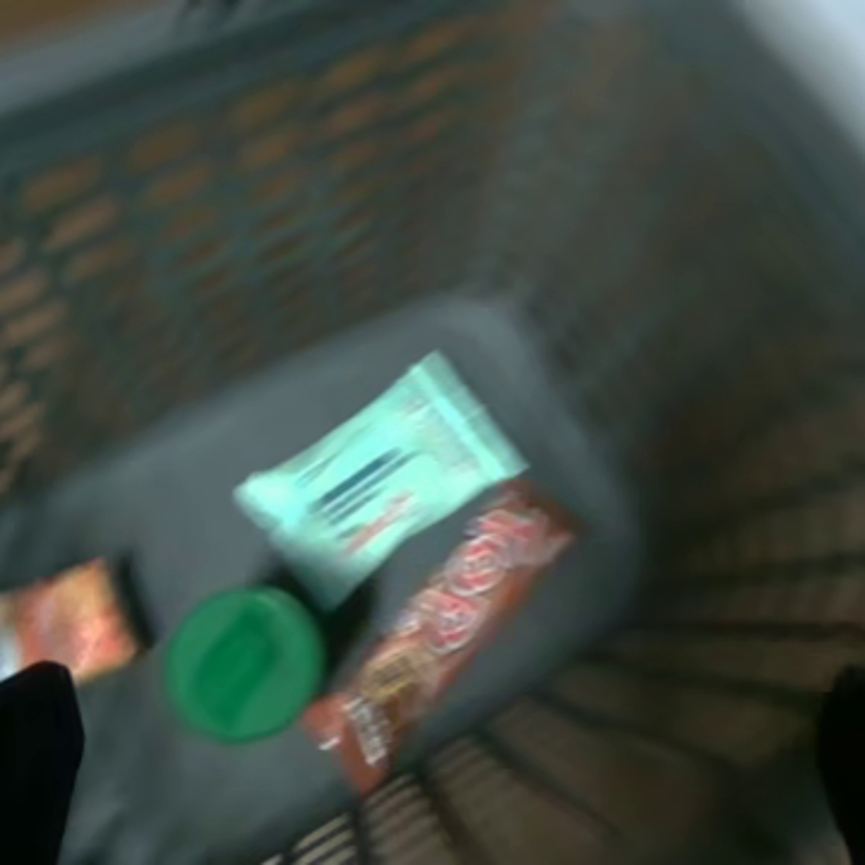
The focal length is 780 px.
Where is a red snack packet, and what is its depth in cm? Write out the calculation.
Position in the image: (359, 722)
Edges: (339, 750), (551, 507)
Size in pixels = sqrt((551 - 339)^2 + (750 - 507)^2) = 322 px
Real size: about 17.5 cm
Depth = focal length * real size / size in pixels = 780 * 17.5 / 322 = 42.4 cm
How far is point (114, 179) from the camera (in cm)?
25.9
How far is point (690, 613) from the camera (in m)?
0.389
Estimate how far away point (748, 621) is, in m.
0.342
